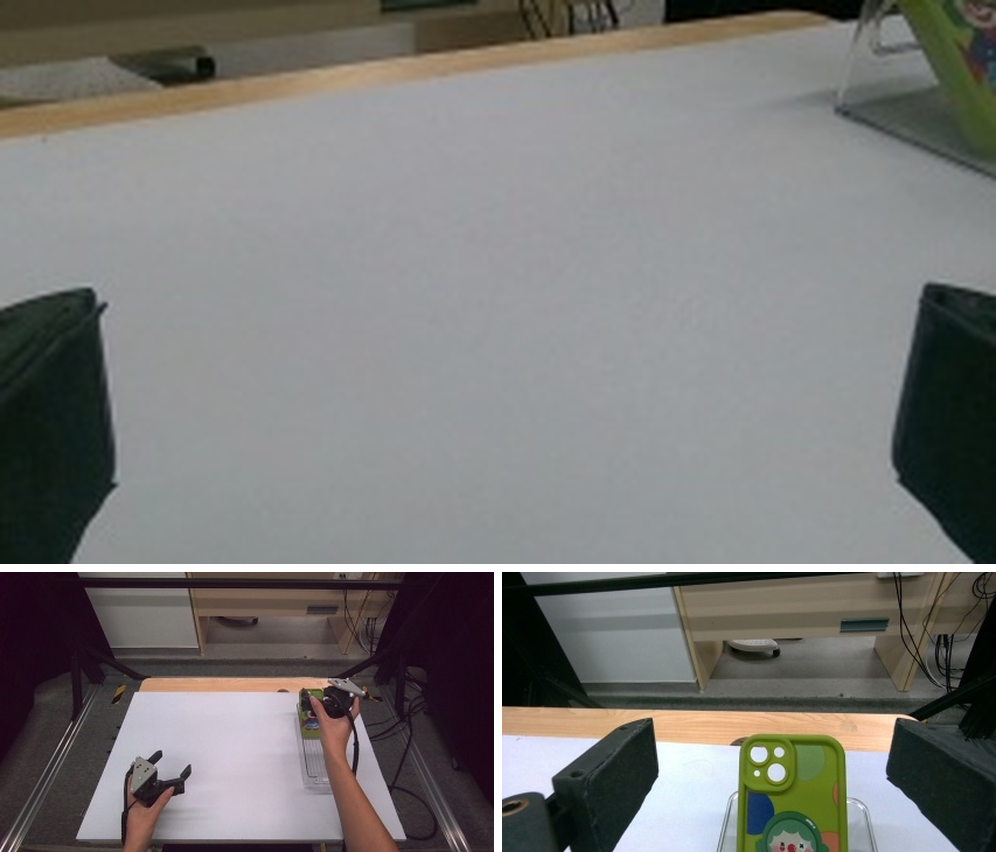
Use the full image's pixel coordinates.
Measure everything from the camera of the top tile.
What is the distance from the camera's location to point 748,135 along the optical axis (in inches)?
16.68

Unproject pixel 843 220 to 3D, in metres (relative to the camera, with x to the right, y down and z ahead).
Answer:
(0.139, -0.025, 0.352)

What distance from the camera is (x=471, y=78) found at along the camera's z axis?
47.0cm

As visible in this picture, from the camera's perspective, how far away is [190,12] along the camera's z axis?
4.481 feet

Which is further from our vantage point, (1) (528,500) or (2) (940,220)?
(2) (940,220)

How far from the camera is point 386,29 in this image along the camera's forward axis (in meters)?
1.566

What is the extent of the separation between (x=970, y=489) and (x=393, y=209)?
0.865 feet

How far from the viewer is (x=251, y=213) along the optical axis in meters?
0.322

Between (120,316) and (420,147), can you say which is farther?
(420,147)

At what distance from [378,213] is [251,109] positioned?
0.415ft

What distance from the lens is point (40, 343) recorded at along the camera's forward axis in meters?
0.076

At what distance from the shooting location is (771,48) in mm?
553

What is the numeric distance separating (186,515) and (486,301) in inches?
4.84

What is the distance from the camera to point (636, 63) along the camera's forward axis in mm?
512

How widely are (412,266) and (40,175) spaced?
17.2 centimetres

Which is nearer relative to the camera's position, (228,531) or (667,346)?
(228,531)

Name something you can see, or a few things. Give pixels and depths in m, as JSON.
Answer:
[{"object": "case", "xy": [970, 12], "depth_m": 0.392}]

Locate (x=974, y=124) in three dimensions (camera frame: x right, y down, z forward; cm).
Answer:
(21.5, -7.2, 40.0)
